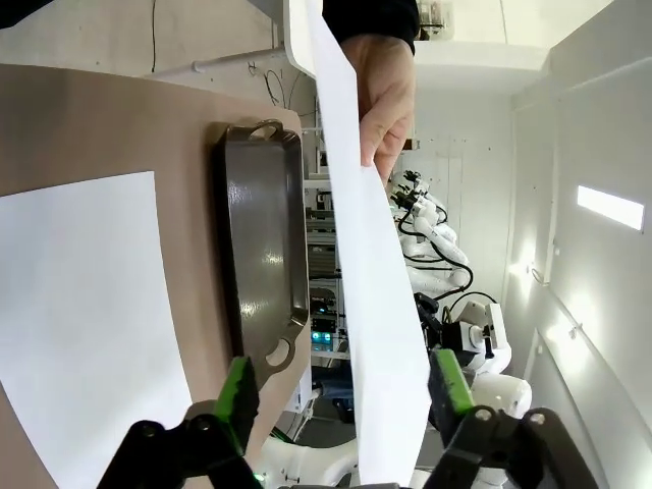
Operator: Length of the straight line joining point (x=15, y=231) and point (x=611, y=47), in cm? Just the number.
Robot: 284.5
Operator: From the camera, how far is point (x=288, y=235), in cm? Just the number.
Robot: 70.5
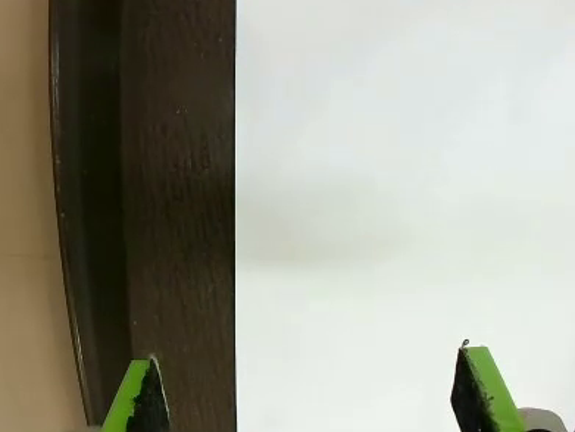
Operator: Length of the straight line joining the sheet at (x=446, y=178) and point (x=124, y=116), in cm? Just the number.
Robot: 12.9
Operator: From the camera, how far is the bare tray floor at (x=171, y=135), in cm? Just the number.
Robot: 18.4
